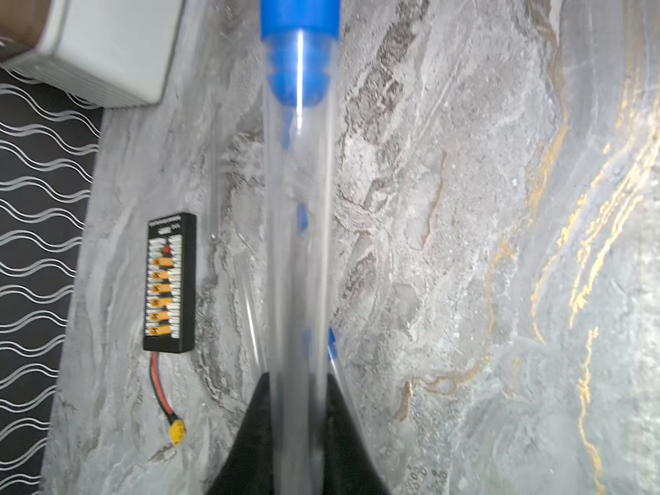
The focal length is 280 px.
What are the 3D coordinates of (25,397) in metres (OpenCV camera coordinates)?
(-0.504, 0.234, 0.422)

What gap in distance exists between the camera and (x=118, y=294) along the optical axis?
0.367 metres

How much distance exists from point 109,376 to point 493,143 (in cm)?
49.8

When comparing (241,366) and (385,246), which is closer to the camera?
(385,246)

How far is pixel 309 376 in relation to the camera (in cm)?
7.7

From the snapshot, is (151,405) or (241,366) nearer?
(241,366)

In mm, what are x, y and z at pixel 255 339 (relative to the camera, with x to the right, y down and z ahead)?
(-71, 81, 260)

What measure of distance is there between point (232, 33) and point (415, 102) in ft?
0.814

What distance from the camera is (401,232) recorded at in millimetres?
212

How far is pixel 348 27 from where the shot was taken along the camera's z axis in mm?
246

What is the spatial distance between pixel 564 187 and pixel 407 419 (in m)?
0.168

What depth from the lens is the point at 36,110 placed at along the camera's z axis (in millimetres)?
398

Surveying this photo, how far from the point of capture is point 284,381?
78mm

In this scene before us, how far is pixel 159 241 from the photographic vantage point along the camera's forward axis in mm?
307

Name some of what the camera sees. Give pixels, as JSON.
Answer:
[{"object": "blue stopper", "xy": [298, 56]}, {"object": "test tube", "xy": [298, 257]}]

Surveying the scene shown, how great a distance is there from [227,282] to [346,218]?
142 mm

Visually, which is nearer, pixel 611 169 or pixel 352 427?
pixel 352 427

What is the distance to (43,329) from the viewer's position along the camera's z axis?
0.433 metres
